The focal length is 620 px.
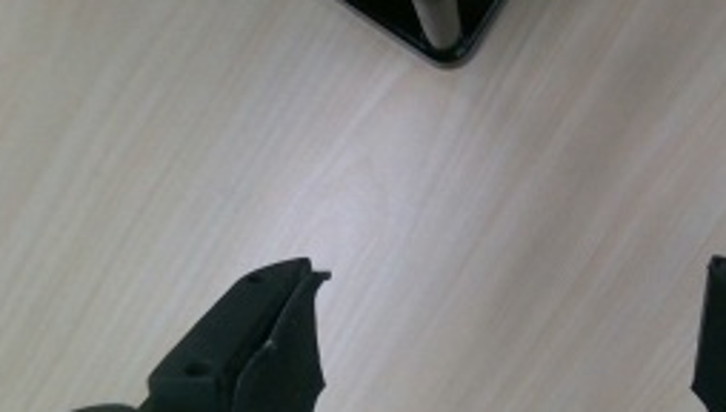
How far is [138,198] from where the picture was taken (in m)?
0.30

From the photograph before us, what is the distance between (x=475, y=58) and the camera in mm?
273

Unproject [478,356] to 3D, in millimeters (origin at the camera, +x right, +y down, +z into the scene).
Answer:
(52, 68, 273)

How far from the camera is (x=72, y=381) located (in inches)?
12.06

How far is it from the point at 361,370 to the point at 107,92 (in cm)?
17.0

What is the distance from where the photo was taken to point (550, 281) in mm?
267

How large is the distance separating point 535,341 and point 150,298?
0.586 ft

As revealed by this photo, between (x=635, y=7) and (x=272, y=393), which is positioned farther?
(x=635, y=7)

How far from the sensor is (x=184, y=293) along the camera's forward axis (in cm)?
29.7

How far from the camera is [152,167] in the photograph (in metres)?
0.30

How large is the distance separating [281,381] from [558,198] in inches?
8.24

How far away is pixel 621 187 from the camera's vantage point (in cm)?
26.2

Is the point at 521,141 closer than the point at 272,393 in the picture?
No

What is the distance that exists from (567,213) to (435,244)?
0.197 ft

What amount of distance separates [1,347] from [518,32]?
28.0 cm

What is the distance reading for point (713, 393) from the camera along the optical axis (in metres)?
0.09

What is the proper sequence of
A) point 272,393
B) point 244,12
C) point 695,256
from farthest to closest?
point 244,12, point 695,256, point 272,393

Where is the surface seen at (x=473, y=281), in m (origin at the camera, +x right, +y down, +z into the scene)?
(0.050, 0.034, 0.274)

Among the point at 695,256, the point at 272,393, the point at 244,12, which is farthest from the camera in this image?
the point at 244,12

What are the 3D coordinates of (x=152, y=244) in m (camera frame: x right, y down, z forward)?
(-0.095, 0.018, 0.300)

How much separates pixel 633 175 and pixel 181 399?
0.24m

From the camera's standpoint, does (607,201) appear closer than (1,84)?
Yes

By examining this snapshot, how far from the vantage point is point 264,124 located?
291 millimetres
